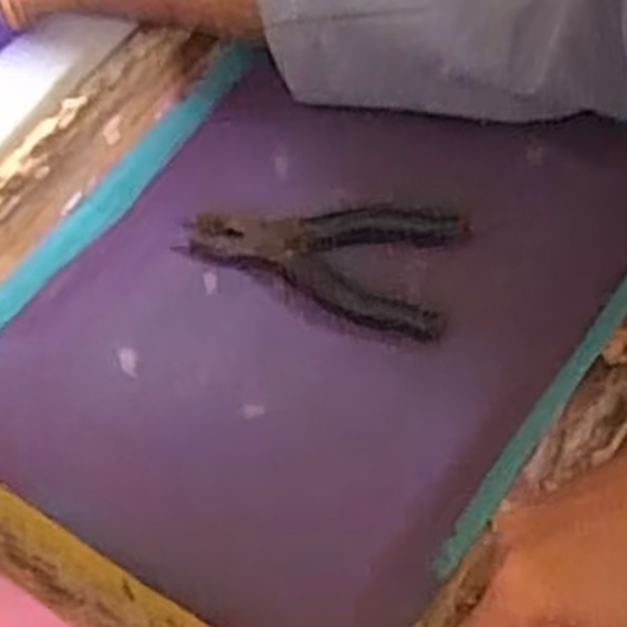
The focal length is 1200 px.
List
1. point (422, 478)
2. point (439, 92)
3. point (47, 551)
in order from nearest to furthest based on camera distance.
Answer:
point (47, 551) < point (422, 478) < point (439, 92)

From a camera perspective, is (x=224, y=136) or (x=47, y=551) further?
(x=224, y=136)

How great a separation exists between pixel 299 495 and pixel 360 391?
0.064 meters

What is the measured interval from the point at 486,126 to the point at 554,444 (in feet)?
0.695

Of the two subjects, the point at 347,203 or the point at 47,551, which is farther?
the point at 347,203

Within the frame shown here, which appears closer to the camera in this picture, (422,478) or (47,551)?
(47,551)

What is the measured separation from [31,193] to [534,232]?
269mm

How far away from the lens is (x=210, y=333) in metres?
0.634

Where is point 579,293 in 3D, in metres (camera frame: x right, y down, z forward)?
(0.140, -0.010, 0.630)

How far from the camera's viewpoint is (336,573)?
1.865 ft

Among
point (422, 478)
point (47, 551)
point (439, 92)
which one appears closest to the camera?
point (47, 551)

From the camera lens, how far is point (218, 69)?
0.698 m

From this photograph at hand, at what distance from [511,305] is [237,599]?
211 mm

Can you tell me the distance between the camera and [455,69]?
2.089 feet

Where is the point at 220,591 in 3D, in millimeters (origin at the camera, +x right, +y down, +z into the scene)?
(-45, 133, 564)

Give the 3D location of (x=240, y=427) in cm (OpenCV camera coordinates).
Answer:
(-3.7, 5.8, 60.3)

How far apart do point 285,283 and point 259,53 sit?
14.3 centimetres

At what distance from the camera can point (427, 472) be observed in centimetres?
59.4

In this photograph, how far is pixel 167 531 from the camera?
0.577 meters

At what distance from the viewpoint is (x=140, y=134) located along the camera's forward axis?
0.682 metres

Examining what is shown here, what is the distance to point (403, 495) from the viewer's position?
589mm

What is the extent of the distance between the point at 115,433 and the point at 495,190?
247 millimetres

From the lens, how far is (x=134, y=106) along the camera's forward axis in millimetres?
676
